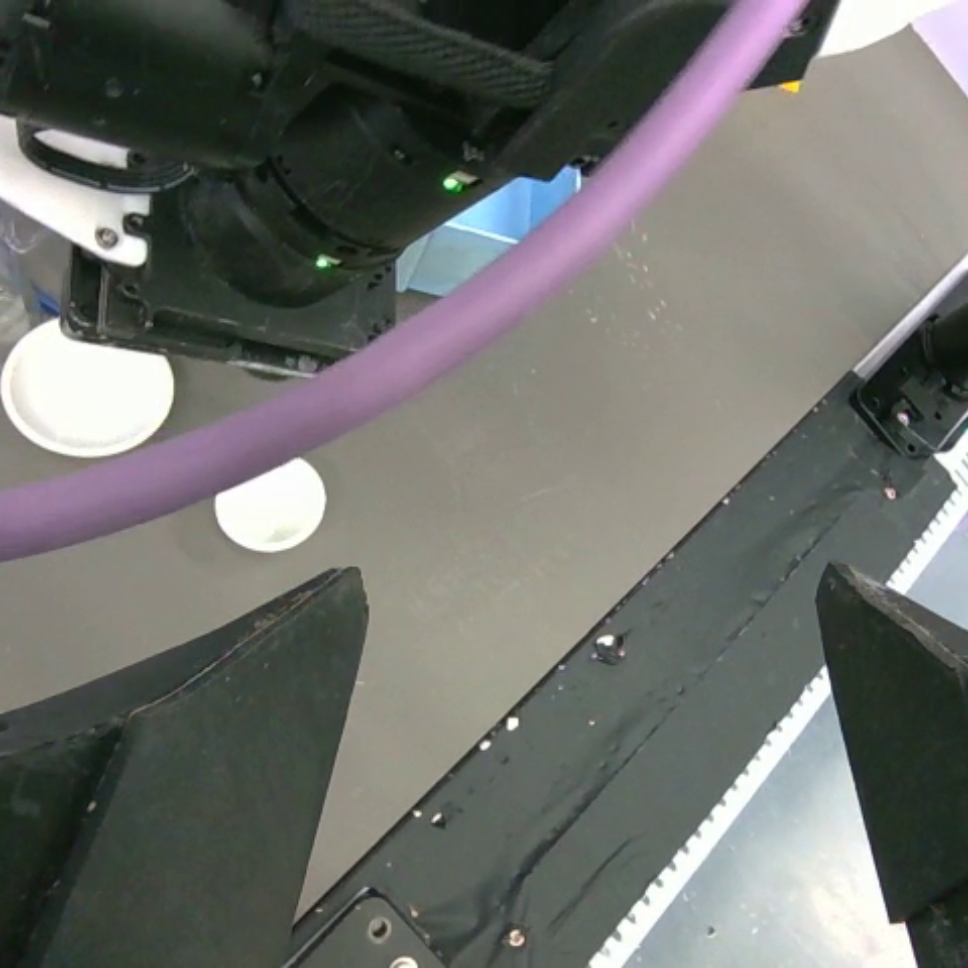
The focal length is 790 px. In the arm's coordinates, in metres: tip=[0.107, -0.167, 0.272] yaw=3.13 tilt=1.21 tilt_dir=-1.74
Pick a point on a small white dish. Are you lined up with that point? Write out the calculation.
Small white dish: pixel (77, 398)
Going straight down, the gripper lands at: (388, 677)
Error right in the image ≈ -0.150 m
Error up in the image ≈ 0.116 m
Image right, in the arm's axes = (cos(yaw), sin(yaw)) = (cos(3.13), sin(3.13)) = (-1.000, 0.012)
Image up, in the arm's axes = (-sin(yaw), cos(yaw)) = (-0.012, -1.000)
Move = error right × image right + error up × image up = -0.150 × (-1.000, 0.012) + 0.116 × (-0.012, -1.000) = (0.149, -0.118) m
New position = tip + move = (0.107, -0.167) + (0.149, -0.118) = (0.256, -0.285) m
Distance to move = √(0.149² + (-0.118)²) = 0.190 m
Lined up (within 0.02 m)? 0.190 ≥ 0.02, so no
